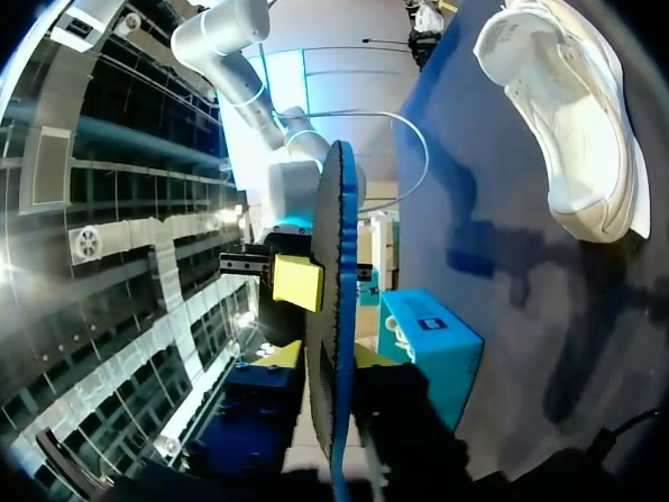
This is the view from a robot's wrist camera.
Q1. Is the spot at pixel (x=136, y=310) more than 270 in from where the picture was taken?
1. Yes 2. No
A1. 2. No

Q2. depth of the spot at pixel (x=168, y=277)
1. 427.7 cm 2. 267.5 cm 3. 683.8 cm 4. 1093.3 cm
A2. 1. 427.7 cm

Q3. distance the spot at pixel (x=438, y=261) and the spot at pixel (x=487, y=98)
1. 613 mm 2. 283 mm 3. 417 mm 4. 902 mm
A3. 3. 417 mm

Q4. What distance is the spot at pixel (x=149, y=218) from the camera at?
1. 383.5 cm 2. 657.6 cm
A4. 1. 383.5 cm

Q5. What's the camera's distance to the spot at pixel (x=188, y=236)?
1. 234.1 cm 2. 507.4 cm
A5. 2. 507.4 cm

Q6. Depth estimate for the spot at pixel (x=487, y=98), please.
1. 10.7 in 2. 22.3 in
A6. 1. 10.7 in

